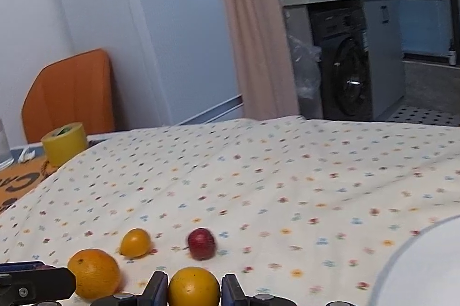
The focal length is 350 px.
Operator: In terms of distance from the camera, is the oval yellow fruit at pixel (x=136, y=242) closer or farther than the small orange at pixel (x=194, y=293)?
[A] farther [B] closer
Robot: A
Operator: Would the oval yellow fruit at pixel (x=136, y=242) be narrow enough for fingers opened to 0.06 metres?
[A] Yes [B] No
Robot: A
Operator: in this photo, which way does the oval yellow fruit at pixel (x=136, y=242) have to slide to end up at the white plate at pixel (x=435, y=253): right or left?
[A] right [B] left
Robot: A
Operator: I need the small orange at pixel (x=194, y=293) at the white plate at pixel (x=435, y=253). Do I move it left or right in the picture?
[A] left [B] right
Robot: B
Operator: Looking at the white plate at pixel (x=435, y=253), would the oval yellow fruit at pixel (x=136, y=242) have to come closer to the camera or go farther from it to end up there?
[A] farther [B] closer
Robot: B
